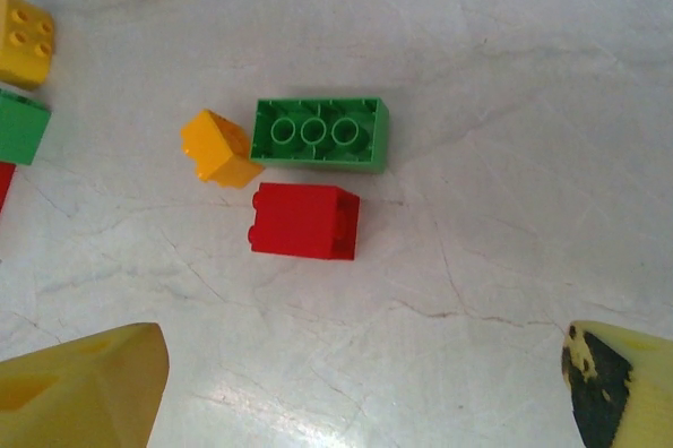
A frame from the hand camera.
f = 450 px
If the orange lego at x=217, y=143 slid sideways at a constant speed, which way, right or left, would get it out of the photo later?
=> right
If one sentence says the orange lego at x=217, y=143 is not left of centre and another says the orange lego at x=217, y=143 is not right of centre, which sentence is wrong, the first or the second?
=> the first
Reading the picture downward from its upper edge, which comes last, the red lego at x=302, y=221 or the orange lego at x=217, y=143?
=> the red lego
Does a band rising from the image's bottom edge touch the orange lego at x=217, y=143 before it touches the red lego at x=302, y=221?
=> no
